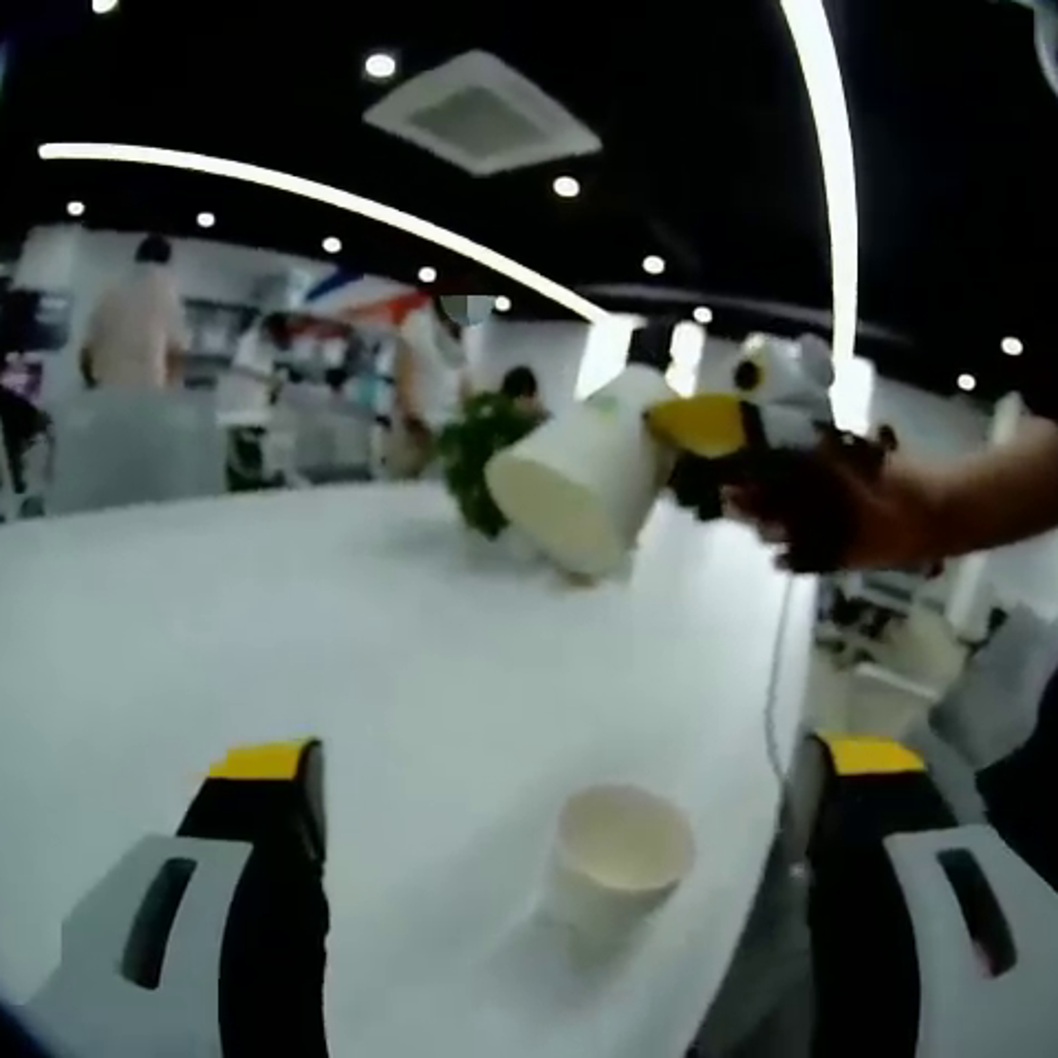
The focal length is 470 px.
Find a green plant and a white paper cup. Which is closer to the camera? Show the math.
Green plant: pixel (492, 424), depth ≈ 76.9 cm
White paper cup: pixel (624, 847), depth ≈ 19.5 cm
Compare the depths: 19.5 < 76.9
Answer: white paper cup
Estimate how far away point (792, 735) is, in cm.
47.7
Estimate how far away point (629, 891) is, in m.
0.167
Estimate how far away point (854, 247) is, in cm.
203.1
